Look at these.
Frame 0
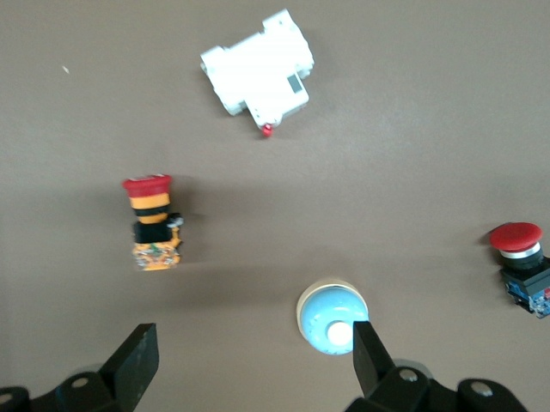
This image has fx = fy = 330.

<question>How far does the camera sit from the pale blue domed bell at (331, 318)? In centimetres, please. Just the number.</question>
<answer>27.5</answer>
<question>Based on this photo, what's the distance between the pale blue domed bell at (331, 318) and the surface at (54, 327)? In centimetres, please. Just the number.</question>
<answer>25.4</answer>
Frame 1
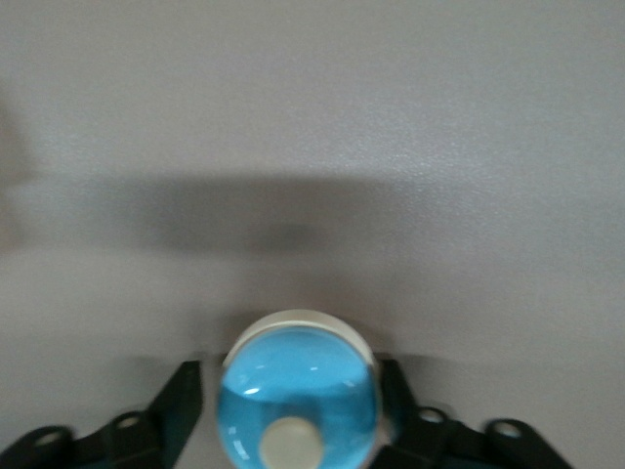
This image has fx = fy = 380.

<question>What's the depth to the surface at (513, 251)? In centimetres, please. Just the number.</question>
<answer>14.4</answer>
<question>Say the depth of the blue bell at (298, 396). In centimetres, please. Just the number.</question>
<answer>11.8</answer>
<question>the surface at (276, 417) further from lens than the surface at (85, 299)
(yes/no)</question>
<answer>No.</answer>
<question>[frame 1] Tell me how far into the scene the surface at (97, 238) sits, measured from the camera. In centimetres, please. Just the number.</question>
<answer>15.3</answer>
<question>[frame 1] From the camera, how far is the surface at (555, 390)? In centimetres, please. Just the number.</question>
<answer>14.9</answer>
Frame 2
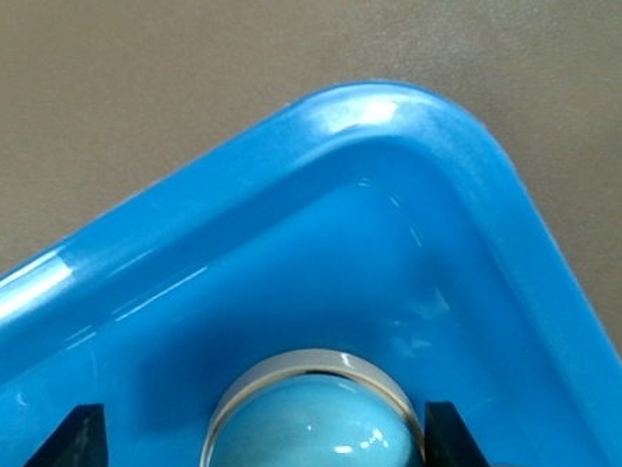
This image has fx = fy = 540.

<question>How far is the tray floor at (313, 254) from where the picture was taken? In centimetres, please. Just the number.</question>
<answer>15.7</answer>
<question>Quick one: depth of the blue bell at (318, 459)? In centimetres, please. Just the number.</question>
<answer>12.5</answer>
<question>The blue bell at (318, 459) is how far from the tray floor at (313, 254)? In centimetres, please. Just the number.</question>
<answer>5.6</answer>
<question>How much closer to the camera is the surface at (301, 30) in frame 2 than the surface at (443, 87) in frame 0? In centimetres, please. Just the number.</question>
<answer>13.1</answer>
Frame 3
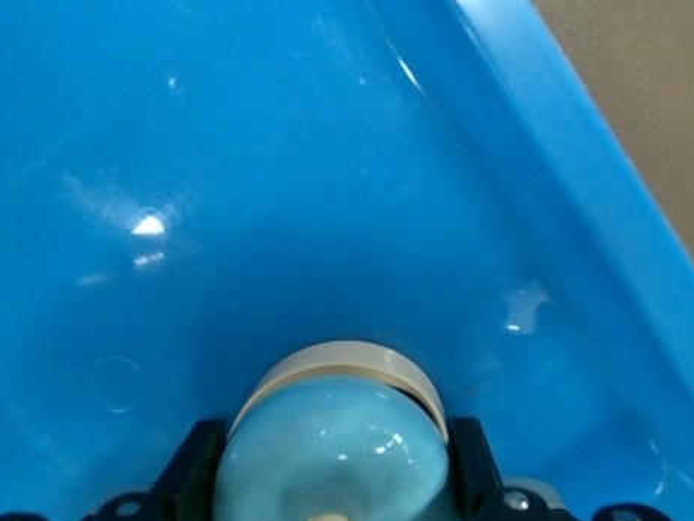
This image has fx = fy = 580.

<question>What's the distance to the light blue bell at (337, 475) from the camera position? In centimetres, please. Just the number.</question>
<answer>12.1</answer>
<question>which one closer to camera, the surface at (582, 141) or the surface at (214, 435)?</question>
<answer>surface at (582, 141)</answer>
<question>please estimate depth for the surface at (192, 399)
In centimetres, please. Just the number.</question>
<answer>16.2</answer>
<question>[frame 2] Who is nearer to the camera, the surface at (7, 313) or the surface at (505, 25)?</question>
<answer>surface at (7, 313)</answer>
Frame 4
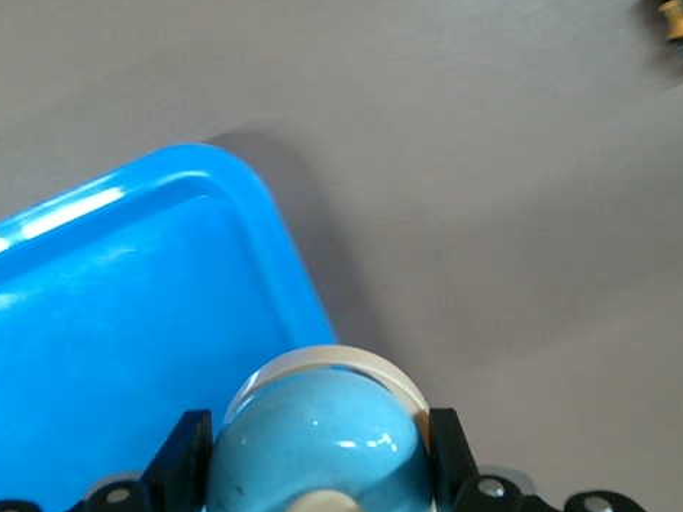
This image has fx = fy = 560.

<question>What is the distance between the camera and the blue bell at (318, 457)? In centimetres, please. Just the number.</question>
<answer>13.2</answer>
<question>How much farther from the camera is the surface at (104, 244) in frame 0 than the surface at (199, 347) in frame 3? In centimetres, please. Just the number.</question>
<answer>13.8</answer>
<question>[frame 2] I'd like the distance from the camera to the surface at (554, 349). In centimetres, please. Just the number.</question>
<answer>13.3</answer>
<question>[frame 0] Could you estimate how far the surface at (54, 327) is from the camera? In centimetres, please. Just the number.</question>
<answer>30.6</answer>
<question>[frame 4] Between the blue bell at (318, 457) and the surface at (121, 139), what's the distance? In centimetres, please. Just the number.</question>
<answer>19.5</answer>
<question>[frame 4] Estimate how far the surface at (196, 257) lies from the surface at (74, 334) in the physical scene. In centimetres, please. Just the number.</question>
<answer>7.5</answer>
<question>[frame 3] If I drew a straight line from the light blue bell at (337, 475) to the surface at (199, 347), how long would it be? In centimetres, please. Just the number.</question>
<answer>5.7</answer>
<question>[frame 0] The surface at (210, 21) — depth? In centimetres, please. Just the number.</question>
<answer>27.6</answer>
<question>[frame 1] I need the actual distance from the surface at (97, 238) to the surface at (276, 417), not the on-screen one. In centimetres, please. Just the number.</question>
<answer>10.1</answer>
